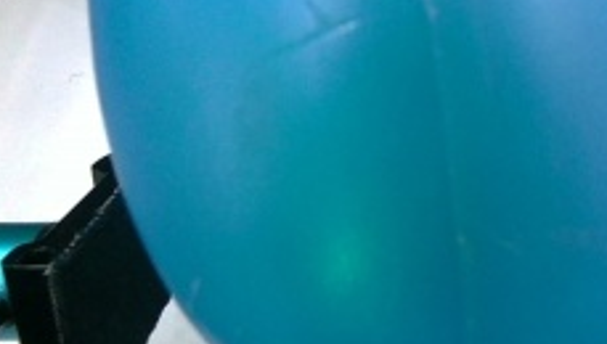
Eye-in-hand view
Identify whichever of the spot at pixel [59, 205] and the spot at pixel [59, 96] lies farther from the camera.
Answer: the spot at pixel [59, 96]
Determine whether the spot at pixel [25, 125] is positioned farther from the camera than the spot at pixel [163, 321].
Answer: yes
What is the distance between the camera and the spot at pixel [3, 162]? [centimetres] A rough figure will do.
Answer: 26 centimeters
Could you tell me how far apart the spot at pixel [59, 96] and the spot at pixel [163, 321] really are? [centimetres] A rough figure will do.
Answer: 14 centimeters
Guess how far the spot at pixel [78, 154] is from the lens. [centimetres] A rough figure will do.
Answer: 26 centimeters
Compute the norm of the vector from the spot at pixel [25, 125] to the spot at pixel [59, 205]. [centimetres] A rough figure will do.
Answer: 6 centimeters
